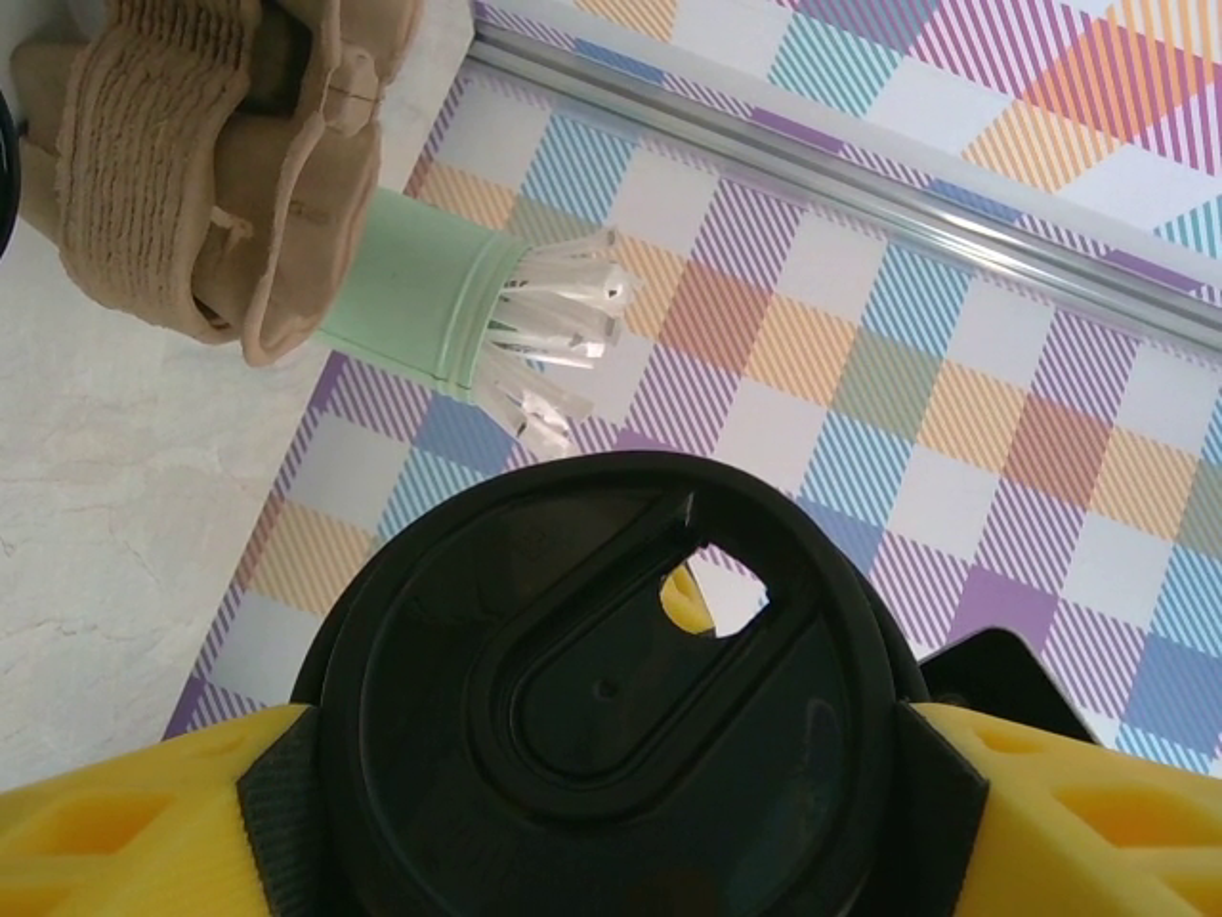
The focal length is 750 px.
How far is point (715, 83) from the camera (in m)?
0.67
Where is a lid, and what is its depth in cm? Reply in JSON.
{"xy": [541, 749], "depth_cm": 9.0}
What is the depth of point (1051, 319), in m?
0.73
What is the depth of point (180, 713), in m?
0.66
